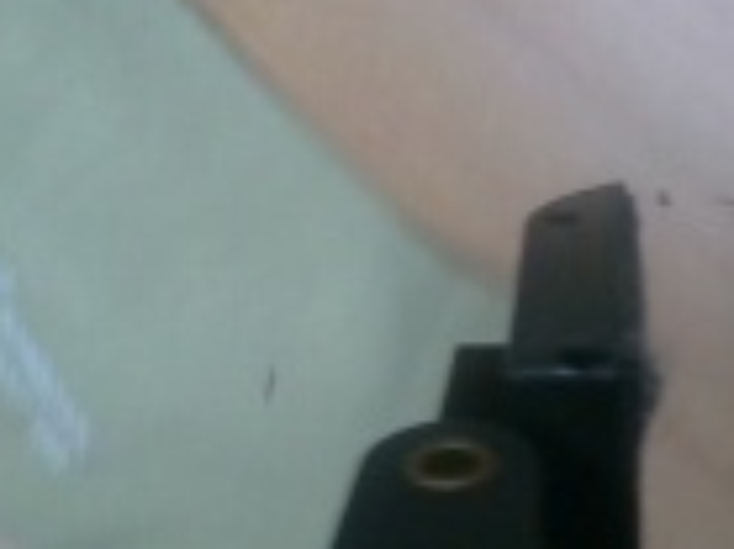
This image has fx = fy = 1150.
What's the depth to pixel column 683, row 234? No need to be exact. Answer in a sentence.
The camera is 174 millimeters from pixel column 683, row 234.
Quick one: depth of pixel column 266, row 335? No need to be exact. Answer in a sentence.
That's 185 millimeters.
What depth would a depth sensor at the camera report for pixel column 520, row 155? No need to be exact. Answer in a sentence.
Pixel column 520, row 155 sits about 185 millimeters away.
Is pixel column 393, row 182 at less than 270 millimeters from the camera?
yes
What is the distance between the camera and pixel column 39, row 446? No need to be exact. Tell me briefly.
About 189 millimeters.
